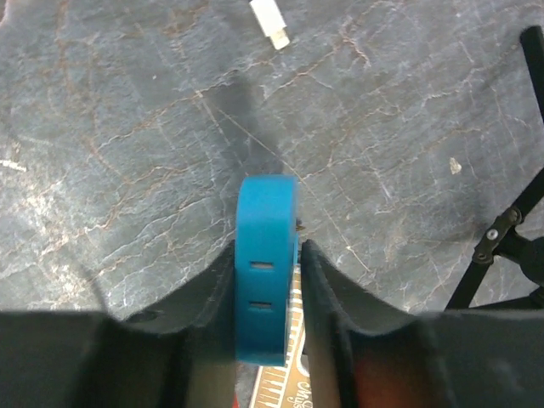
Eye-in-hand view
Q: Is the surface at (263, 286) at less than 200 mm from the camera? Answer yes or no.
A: Yes
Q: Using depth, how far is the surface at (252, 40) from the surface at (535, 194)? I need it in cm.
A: About 15.4 cm apart.
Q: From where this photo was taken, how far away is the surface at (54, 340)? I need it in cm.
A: The camera is 3.3 cm from the surface at (54, 340).
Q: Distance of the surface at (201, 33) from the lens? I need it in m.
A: It's roughly 0.145 m from the lens.
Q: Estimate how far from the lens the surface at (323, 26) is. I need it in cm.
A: I'd estimate 15.5 cm.
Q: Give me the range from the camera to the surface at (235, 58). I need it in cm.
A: 15.1 cm or so.
